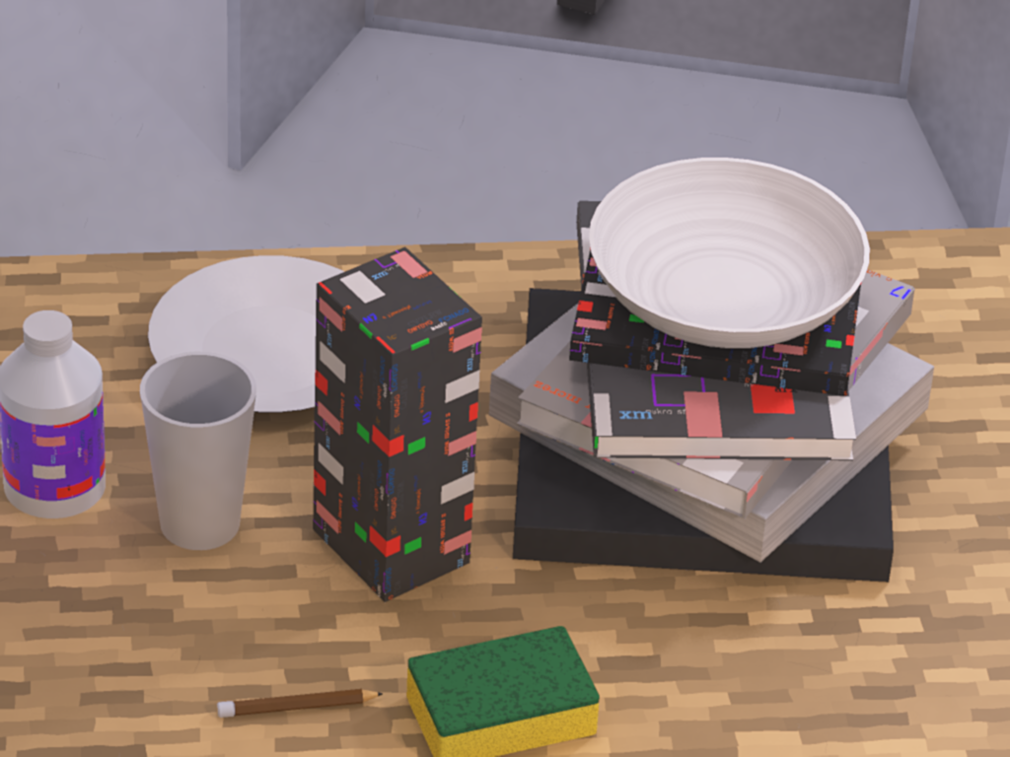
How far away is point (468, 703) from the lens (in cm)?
225.2

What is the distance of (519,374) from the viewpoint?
2432 millimetres

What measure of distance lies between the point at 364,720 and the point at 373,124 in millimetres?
1612

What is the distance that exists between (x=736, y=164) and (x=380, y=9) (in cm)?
155.4

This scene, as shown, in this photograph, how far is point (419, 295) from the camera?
7.459ft

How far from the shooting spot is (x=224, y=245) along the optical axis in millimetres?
3668

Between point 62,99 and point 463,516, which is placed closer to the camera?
point 463,516

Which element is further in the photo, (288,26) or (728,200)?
(288,26)

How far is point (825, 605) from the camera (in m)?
2.377

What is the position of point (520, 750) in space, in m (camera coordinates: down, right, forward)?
(0.223, 0.009, 2.267)

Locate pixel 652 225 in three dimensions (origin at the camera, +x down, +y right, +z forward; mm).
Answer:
(-98, 95, 2433)

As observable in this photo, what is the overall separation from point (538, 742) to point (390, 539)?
0.161m

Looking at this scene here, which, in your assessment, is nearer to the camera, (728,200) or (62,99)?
(728,200)

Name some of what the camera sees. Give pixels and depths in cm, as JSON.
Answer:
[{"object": "bottle", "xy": [51, 421], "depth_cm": 235.5}, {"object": "box", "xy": [395, 422], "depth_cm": 226.8}]

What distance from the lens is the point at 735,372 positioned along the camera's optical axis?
7.764ft

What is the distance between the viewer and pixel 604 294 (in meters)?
2.405

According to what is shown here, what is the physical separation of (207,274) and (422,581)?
32.0 centimetres

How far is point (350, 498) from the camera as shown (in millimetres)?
2347
